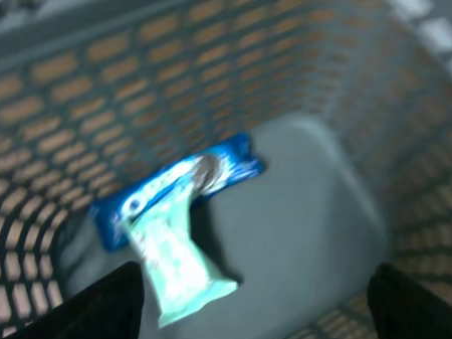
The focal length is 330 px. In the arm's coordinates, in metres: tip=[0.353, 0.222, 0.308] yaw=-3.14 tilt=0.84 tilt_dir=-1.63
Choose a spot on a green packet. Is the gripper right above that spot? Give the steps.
Green packet: pixel (189, 282)
Spot straight below the gripper: (236, 291)
Gap right in the picture ≈ -0.049 m
Gap up in the picture ≈ 0.008 m
Picture right, in the arm's axes = (cos(yaw), sin(yaw)) = (cos(-3.14), sin(-3.14)) = (-1.000, -0.002)
Picture up, in the arm's axes = (-sin(yaw), cos(yaw)) = (0.002, -1.000)
Move = gap right * picture right + gap up * picture up = -0.049 * (-1.000, -0.002) + 0.008 * (0.002, -1.000) = (0.049, -0.008) m
New position = tip + move = (0.353, 0.222) + (0.049, -0.008) = (0.402, 0.214) m
Distance to move = sqrt(0.049^2 + (-0.008)^2) = 0.050 m
Lined up (within 0.02 m)? 0.050 >= 0.02, so no
